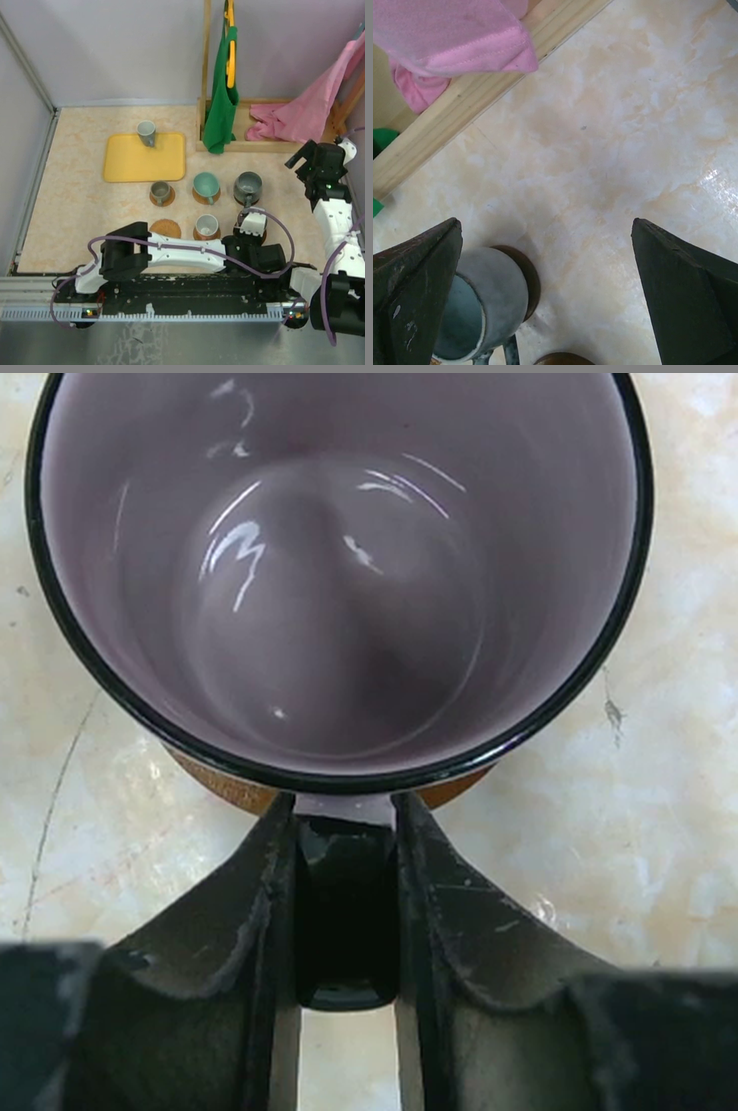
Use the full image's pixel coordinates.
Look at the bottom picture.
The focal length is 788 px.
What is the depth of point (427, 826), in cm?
12.2
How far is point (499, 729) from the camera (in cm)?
11.1
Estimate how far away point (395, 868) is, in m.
0.11
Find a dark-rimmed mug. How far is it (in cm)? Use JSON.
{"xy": [336, 508], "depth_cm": 17.3}
